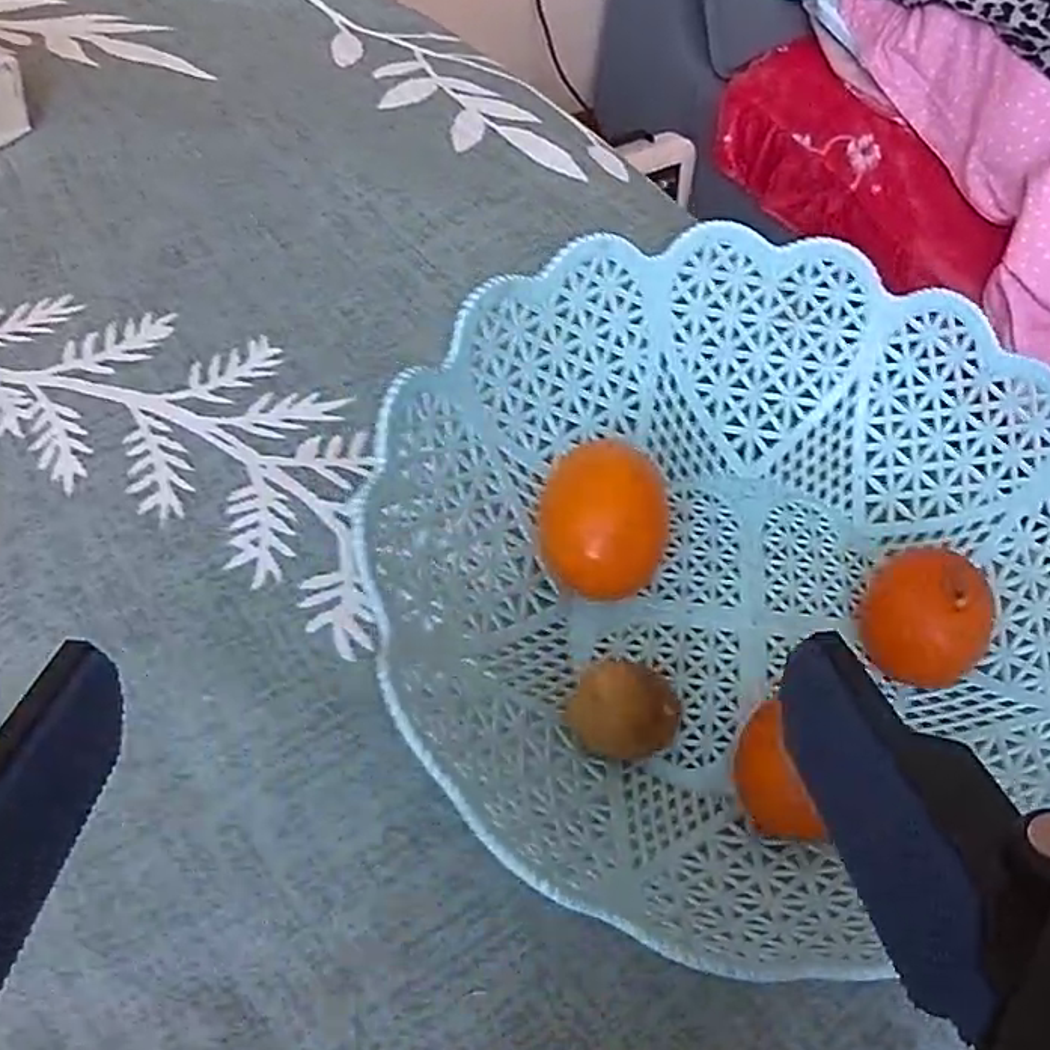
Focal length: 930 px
Tell me which is smaller in real life, the orange seen at (606, 496) or the brown kiwi-like fruit seen at (622, 707). Return JSON. -> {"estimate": "brown kiwi-like fruit"}
Using the pale blue lattice basket seen at (823, 422) as the anchor, say whether the orange seen at (606, 496) is right or left of it in the image. Return JSON. -> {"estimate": "left"}
What displacement of the orange seen at (606, 496), in camera-frame left/right, up/down and forward/back, would make it coincide with the brown kiwi-like fruit seen at (622, 707)? Give it in centimeters. Count left and down and forward as positive. Return JSON. -> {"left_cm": -0.1, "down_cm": 4.8, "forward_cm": -2.4}
In the wrist camera image, which vertical direction is the pale blue lattice basket seen at (823, 422) from the brown kiwi-like fruit seen at (622, 707)? Reply with down or up. Return JSON. -> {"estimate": "up"}
